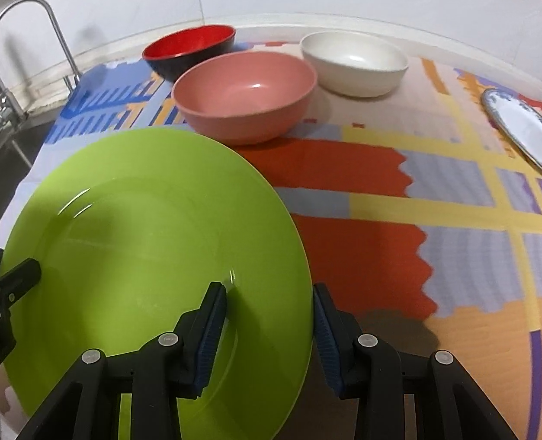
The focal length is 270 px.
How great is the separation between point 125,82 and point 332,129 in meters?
0.337

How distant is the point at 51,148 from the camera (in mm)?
273

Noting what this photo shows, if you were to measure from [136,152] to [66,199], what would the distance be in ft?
0.213

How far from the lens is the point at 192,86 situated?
0.747ft

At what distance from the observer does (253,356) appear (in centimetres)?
10.1

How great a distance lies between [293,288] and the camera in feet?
0.355

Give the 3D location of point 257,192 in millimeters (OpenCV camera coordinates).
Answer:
(-7, -14, 130)

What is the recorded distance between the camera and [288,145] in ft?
0.750

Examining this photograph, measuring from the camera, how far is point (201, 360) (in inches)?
2.90

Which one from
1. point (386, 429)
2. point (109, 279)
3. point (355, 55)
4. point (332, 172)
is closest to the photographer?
point (386, 429)

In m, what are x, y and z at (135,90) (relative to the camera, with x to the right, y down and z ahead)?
(-0.197, -0.189, 0.319)

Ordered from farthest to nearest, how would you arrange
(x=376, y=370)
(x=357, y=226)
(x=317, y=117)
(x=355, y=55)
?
(x=355, y=55)
(x=317, y=117)
(x=357, y=226)
(x=376, y=370)

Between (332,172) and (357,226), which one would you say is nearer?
(357,226)

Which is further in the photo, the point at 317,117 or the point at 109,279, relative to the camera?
the point at 317,117

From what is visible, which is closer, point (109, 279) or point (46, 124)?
point (109, 279)

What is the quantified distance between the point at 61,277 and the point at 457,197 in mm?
312

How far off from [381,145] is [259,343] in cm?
20.4

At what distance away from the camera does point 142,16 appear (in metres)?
0.313

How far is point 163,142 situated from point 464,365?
9.57 inches

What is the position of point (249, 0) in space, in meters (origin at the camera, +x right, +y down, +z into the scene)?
(-0.031, -0.334, 0.302)

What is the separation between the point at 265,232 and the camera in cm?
12.3

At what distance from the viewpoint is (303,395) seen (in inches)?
4.90

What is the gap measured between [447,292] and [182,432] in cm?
17.7
